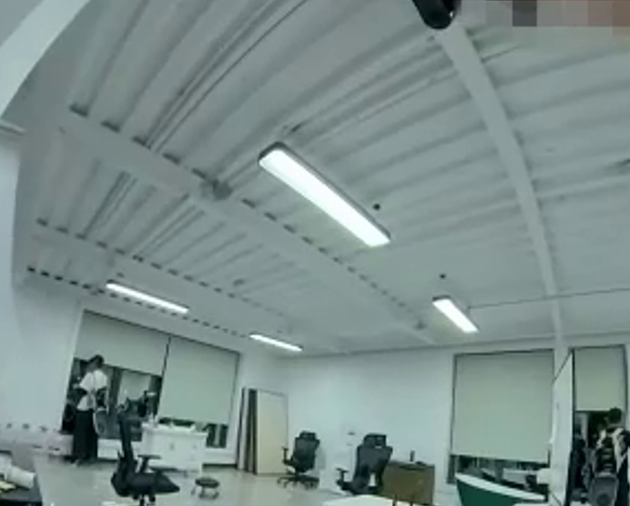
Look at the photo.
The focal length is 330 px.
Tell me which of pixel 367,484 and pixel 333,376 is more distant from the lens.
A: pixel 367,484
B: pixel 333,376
B: pixel 333,376
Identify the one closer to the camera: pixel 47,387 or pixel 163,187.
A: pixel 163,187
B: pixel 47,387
A: pixel 163,187
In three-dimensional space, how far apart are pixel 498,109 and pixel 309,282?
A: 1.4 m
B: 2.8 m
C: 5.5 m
B: 2.8 m
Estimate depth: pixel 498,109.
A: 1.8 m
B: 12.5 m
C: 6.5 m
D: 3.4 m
A: 1.8 m
